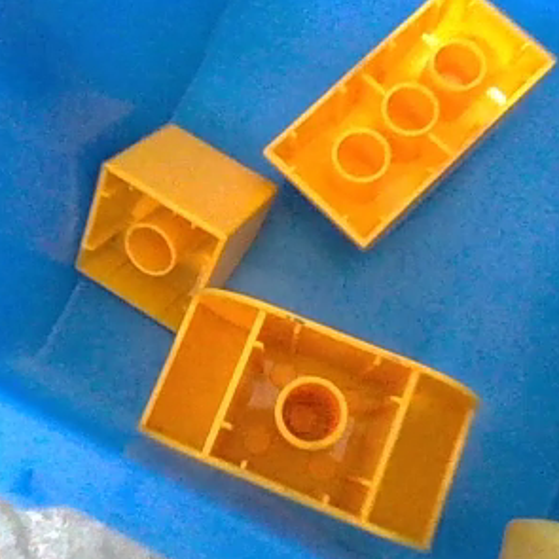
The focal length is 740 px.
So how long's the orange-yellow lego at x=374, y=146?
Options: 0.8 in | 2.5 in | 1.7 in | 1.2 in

2.5 in

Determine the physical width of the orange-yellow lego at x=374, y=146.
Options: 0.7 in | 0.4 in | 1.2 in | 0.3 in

1.2 in

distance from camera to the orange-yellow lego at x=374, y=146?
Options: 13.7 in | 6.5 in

6.5 in

